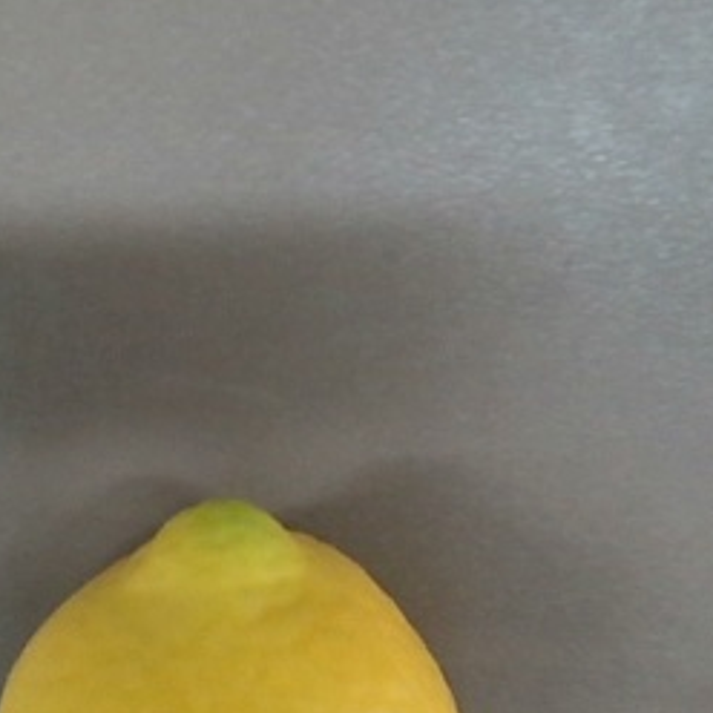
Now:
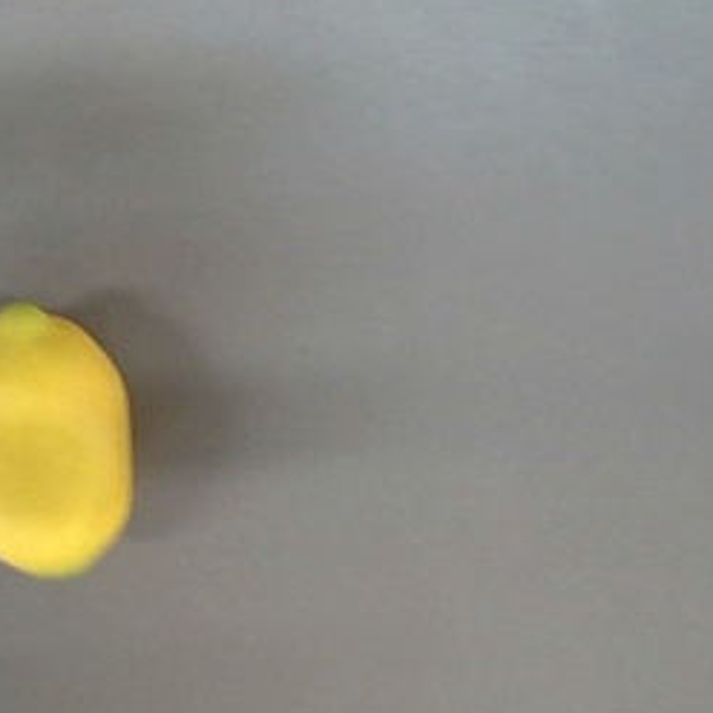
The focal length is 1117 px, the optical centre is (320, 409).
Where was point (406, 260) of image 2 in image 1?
out of view
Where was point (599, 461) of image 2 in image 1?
out of view
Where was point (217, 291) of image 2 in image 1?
[586, 508]
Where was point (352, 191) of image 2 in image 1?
out of view
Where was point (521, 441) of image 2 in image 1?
out of view
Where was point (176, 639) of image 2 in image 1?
out of view
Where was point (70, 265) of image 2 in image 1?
[235, 448]
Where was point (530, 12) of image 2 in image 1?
out of view
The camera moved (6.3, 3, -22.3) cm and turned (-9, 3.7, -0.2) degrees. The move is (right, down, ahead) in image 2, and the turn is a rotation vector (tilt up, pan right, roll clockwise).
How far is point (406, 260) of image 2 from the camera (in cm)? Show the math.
Same point in image 1: out of view, so can't triangulate
Estimated depth: about 38.2 cm
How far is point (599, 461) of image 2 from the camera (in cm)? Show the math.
Same point in image 1: out of view, so can't triangulate
Estimated depth: about 40.8 cm
